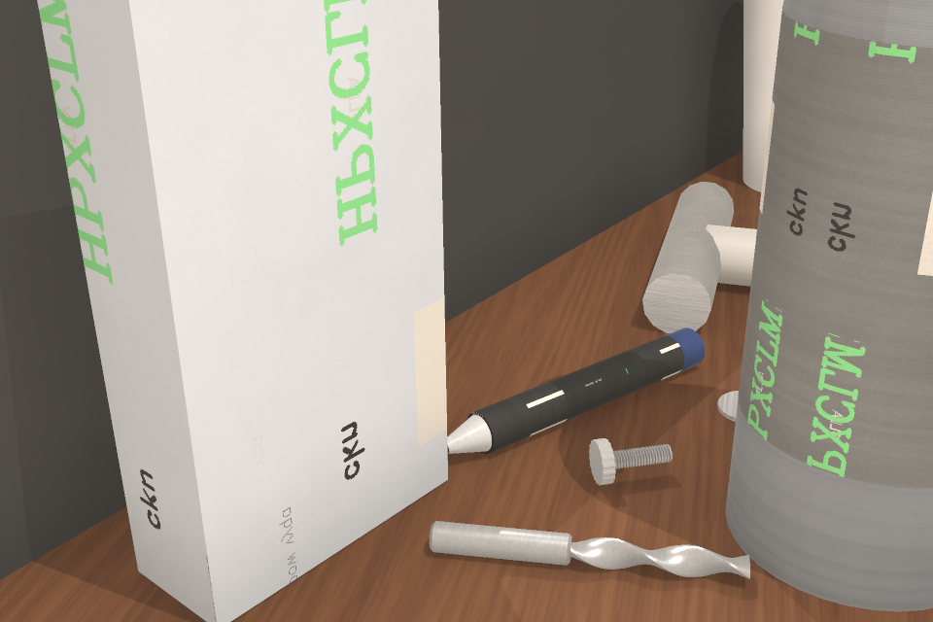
The direct distance between the bolt located at (623, 459) and pixel (852, 31) works out to 6.1 inches.
The distance from the camera to the marker located at (576, 393) is 14.9 inches.
The camera depth at the bolt located at (623, 459) is 13.7 inches.
